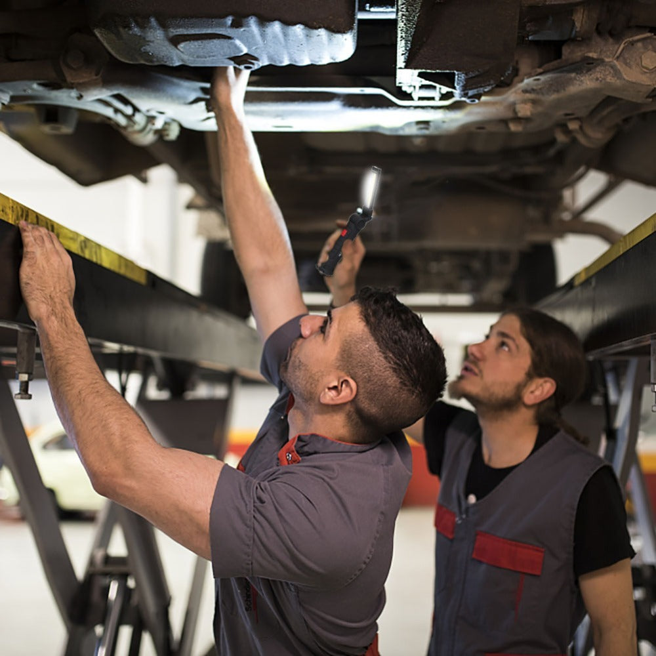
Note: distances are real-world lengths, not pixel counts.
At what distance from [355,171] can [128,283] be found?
143cm

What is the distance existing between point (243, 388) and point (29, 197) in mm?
4596

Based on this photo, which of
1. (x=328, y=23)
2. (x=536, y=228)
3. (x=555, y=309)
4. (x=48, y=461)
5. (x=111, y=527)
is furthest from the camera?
(x=48, y=461)

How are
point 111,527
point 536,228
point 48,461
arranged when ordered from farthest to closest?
point 48,461, point 536,228, point 111,527

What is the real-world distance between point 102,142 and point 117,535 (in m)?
5.46

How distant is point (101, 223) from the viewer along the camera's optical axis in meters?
11.9

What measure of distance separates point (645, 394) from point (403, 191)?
1799 mm

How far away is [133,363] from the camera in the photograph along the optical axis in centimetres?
259

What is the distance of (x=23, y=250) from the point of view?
4.42ft

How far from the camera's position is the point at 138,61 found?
59.6 inches

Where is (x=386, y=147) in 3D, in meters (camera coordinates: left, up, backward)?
(-0.23, 0.70, -2.97)

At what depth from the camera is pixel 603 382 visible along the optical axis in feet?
8.59

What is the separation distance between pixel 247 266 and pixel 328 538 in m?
0.83

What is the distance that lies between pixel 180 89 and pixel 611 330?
1144 mm

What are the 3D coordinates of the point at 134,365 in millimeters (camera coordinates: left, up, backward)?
(763, -149, -3043)

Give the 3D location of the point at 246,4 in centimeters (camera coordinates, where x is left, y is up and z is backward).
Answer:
(14, 56, -133)

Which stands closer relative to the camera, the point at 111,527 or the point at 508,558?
the point at 508,558

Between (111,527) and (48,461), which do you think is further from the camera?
(48,461)

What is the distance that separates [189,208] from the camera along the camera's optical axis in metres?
3.88

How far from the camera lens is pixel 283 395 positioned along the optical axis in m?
1.88

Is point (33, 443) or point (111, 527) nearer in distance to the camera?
point (111, 527)

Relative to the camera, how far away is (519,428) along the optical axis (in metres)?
2.13

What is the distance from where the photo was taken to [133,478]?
1.29 m
